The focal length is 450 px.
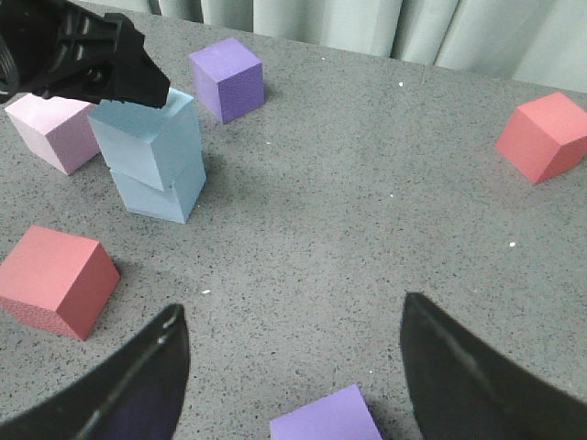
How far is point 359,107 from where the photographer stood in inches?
21.57

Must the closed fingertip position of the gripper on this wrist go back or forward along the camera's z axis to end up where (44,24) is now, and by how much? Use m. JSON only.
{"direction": "forward", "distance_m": 0.126}

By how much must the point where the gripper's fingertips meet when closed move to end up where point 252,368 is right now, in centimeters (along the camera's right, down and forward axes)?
(-3.3, 9.4, 24.2)

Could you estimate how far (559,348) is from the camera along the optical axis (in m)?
0.375

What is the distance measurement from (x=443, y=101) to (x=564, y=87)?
0.615 ft

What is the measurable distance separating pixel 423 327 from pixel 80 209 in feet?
1.382

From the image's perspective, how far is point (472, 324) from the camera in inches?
15.17

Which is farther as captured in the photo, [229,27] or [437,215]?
[229,27]

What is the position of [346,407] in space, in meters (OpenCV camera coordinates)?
(0.035, 0.124, 0.286)

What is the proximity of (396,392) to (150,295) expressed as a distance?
21.8cm

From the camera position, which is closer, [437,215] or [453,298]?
[453,298]

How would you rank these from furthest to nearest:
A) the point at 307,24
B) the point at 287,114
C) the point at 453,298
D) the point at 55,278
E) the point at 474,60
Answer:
the point at 307,24 > the point at 474,60 > the point at 287,114 > the point at 453,298 > the point at 55,278

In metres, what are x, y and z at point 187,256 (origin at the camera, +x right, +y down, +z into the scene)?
(-0.096, 0.043, 0.419)

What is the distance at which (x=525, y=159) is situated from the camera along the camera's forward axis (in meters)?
0.478

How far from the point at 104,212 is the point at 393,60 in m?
0.410

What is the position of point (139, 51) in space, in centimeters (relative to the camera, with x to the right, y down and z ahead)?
(-9.5, -9.9, 28.6)

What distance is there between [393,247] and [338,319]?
0.092 metres

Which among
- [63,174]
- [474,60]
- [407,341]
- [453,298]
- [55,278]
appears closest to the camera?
[407,341]

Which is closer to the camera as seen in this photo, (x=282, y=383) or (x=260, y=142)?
(x=282, y=383)

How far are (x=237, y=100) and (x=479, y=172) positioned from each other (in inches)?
10.93

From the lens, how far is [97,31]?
0.258 m

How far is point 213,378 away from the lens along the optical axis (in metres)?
0.354

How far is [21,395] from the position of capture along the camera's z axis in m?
0.343

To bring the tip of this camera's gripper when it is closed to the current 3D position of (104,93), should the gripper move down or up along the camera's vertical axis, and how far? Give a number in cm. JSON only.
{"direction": "up", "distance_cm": 10.3}

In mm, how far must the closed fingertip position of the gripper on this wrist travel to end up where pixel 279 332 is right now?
270

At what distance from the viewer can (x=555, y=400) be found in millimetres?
69

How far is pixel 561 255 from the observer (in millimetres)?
429
